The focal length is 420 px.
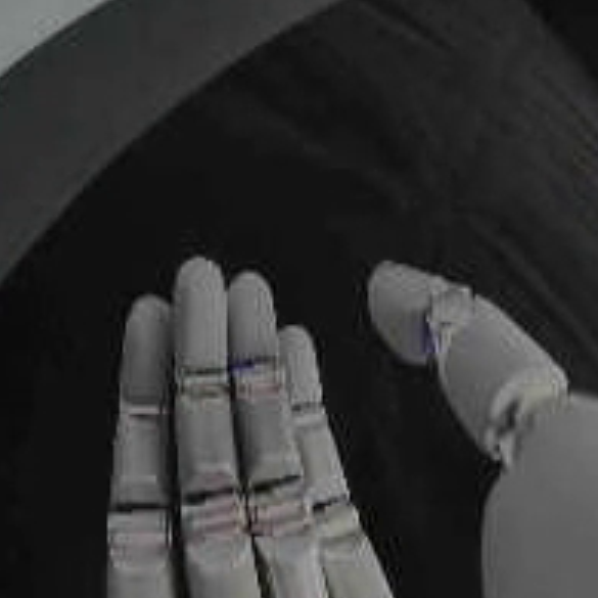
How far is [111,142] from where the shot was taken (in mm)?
310

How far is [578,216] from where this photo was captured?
1283mm

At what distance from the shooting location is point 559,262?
1096mm

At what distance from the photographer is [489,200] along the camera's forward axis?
3.465 feet

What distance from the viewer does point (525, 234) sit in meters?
1.07
